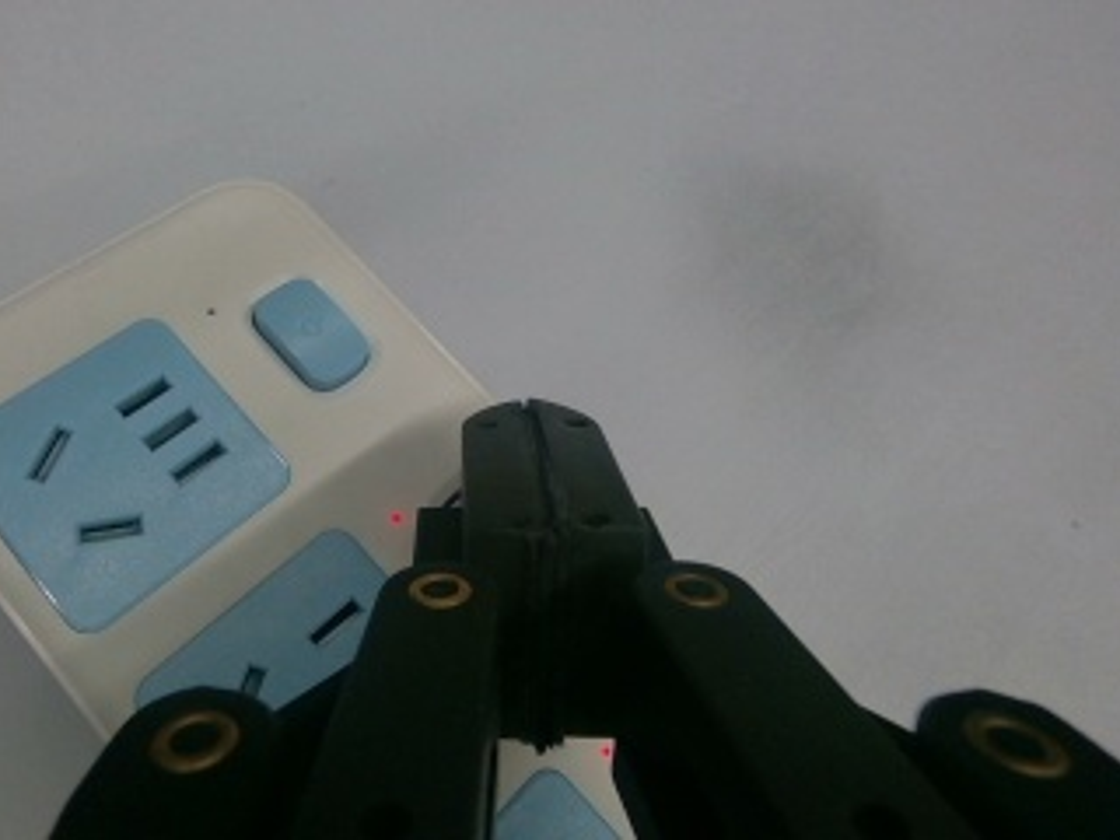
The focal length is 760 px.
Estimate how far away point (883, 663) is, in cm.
14.5
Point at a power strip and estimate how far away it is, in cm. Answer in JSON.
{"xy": [173, 435], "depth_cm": 10.6}
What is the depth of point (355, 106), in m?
0.17
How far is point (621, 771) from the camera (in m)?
0.08
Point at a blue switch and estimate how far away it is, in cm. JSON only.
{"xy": [302, 323], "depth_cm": 11.6}
